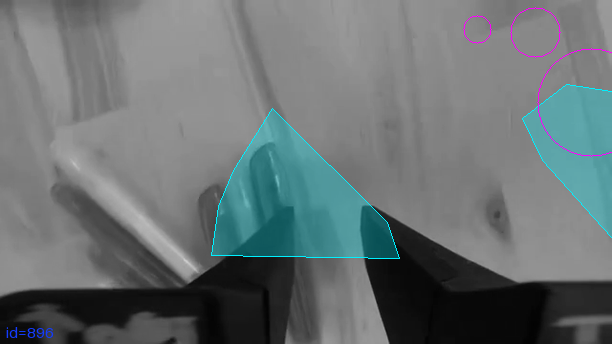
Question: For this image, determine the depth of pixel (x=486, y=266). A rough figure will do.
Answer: roughly 5 inches

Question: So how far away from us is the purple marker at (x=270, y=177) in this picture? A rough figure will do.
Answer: roughly 5 inches

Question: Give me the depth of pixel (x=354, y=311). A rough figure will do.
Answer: roughly 5 inches

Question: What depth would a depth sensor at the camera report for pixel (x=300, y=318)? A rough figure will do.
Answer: roughly 5 inches

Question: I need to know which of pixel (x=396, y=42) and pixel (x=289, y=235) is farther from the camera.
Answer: pixel (x=396, y=42)

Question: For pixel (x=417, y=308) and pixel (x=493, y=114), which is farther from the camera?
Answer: pixel (x=493, y=114)

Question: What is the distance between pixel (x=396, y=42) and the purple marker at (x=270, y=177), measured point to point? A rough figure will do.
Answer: roughly 3 inches

